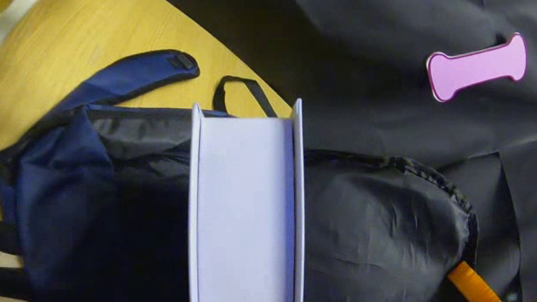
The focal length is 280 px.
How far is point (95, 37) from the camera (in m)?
0.239
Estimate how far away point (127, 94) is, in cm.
26.1
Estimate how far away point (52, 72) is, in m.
0.196
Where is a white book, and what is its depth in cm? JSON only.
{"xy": [248, 156], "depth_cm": 10.4}
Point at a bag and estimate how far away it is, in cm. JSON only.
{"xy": [92, 172], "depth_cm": 19.3}
